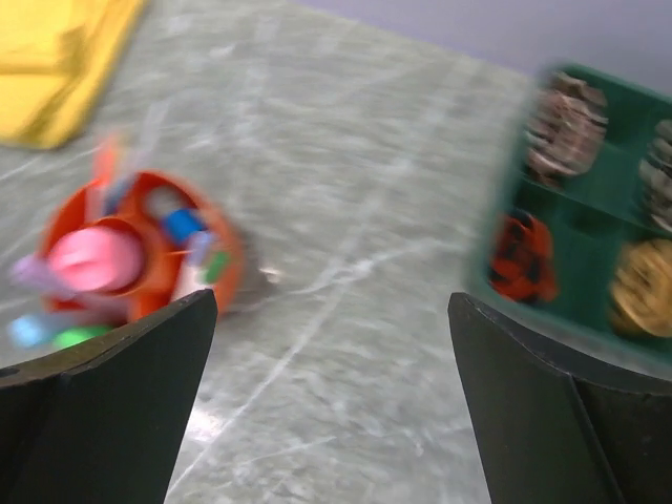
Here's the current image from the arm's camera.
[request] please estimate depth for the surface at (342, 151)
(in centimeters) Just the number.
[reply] 44.9
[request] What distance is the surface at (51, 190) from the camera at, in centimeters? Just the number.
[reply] 43.8
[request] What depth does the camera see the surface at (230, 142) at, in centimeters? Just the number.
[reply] 44.9
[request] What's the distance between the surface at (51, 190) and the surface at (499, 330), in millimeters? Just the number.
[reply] 492
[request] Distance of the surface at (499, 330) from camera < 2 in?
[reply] nope
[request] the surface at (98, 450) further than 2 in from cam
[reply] yep
